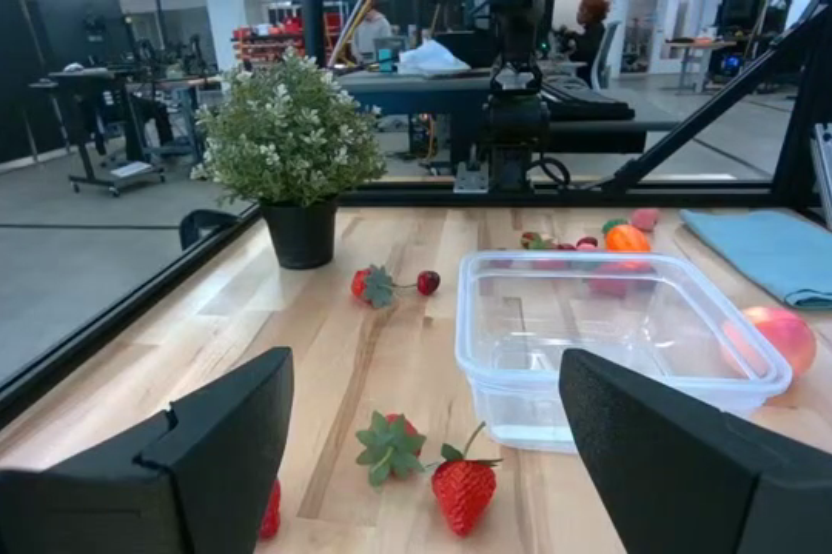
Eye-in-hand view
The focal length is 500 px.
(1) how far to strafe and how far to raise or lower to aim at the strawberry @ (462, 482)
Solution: 3.0 centimetres right, 12.8 centimetres down.
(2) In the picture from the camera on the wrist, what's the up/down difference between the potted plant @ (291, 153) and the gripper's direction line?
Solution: 0.9 centimetres up.
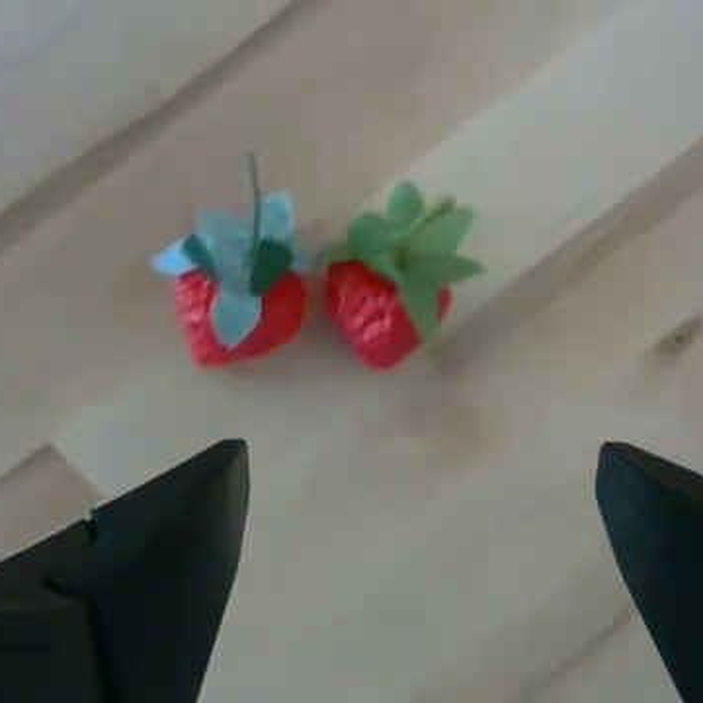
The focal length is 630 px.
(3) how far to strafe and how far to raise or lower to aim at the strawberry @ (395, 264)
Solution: 0.4 centimetres left, 2.5 centimetres up.
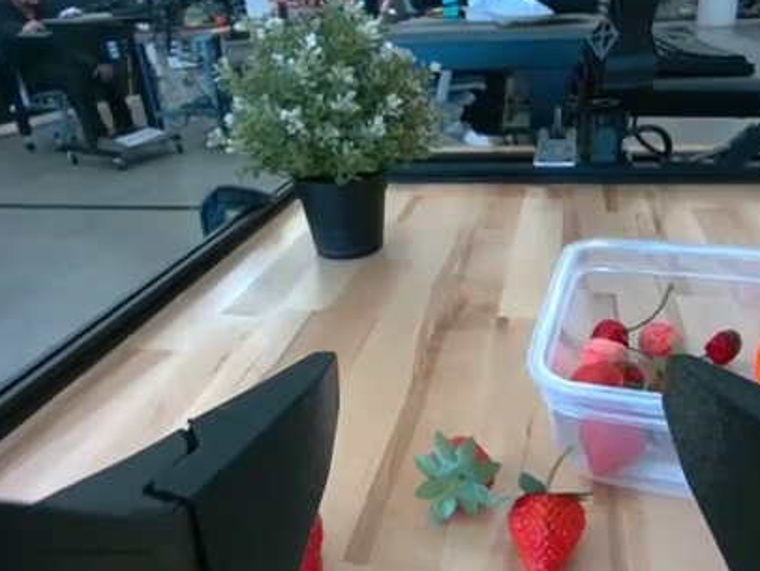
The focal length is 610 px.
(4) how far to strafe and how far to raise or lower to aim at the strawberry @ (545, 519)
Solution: 3.0 centimetres right, 12.9 centimetres down.
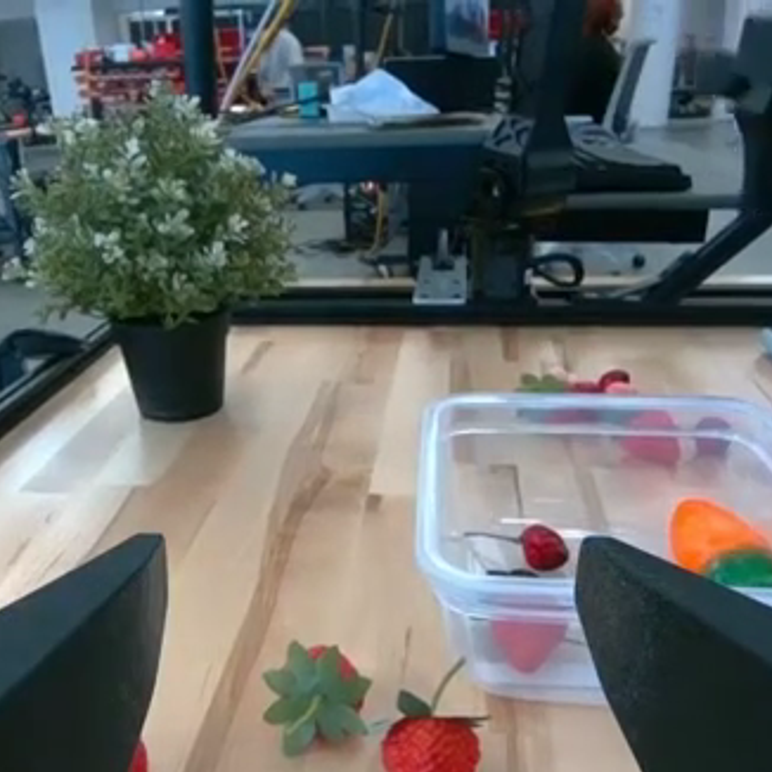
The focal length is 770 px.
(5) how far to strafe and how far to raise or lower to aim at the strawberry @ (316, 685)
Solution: 0.7 centimetres left, 13.0 centimetres down.
